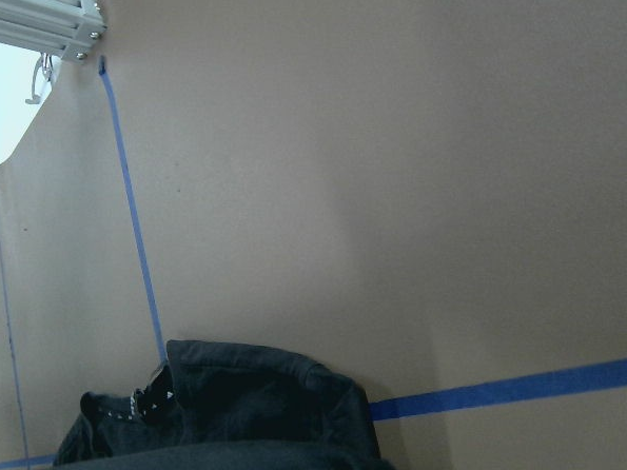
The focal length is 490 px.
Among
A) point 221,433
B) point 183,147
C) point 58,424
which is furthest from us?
point 58,424

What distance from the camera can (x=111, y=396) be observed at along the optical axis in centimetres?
47.1

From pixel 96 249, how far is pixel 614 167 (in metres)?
0.45

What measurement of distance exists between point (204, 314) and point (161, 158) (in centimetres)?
13.5

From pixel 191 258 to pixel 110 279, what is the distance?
0.14m

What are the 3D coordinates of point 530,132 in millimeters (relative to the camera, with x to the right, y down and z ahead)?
(91, -43, 203)

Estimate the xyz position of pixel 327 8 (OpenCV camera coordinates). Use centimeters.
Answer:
(0.8, -12.9, 27.8)

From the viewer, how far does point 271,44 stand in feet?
1.02

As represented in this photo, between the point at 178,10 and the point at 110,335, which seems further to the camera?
the point at 110,335

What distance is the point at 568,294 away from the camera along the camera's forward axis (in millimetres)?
194

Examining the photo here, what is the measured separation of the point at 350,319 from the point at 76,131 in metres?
0.40

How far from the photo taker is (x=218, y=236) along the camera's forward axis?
13.81 inches

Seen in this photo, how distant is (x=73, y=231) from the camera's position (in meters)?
0.53

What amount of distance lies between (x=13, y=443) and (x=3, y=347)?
0.444 feet

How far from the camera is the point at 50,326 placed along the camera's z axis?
0.58 meters

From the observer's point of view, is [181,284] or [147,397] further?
[147,397]

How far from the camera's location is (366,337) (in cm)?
26.3

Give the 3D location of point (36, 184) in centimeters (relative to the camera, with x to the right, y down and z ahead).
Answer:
(-34.2, -6.2, 60.3)

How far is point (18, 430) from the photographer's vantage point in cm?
67.3

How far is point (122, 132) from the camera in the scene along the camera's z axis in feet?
1.46

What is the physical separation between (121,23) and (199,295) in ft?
0.86

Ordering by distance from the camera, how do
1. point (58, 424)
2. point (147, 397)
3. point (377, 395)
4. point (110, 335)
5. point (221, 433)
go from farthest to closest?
point (58, 424), point (110, 335), point (147, 397), point (221, 433), point (377, 395)

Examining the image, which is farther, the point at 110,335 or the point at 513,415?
the point at 110,335
